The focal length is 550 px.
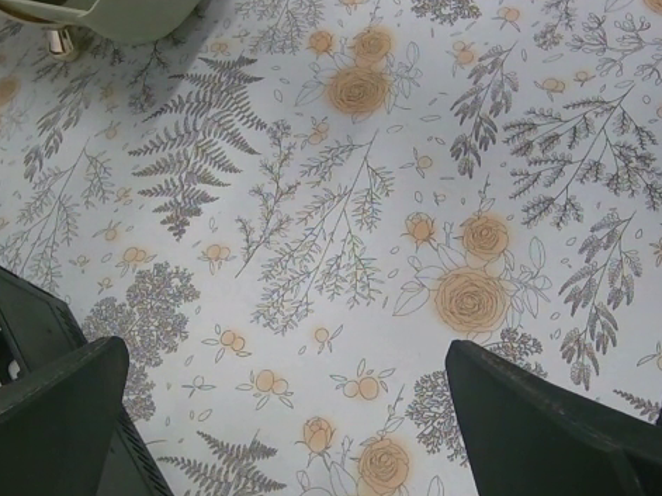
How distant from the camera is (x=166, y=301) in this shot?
35.1 cm

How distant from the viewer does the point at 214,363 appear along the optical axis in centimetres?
32.9

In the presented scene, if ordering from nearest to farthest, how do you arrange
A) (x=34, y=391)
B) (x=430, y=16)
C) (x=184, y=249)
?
1. (x=34, y=391)
2. (x=184, y=249)
3. (x=430, y=16)

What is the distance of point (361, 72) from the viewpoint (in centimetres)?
40.6

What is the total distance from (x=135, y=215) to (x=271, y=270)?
0.366 ft

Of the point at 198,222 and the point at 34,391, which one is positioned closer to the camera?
the point at 34,391

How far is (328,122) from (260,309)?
142 millimetres

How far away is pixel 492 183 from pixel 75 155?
30.4 cm

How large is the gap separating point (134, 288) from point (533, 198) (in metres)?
0.260

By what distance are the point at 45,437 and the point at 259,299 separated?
0.247m

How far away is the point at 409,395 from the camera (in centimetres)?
30.6

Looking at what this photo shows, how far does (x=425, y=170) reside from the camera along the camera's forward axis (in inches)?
14.38

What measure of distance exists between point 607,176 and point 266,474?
0.268 metres

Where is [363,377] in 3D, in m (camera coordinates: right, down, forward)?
(0.018, 0.074, 0.314)

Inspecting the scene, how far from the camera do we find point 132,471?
27.3cm

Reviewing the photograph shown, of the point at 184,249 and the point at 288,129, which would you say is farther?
the point at 288,129

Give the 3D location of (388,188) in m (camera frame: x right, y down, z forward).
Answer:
(0.037, -0.038, 0.363)

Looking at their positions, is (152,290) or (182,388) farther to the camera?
(152,290)

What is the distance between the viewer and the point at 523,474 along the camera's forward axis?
10.3 centimetres

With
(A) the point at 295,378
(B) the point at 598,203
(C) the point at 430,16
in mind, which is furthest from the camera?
(C) the point at 430,16

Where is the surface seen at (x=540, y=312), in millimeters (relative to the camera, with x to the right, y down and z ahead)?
(118, 37, 317)

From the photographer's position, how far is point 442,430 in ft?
0.972

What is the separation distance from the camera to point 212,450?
307 millimetres
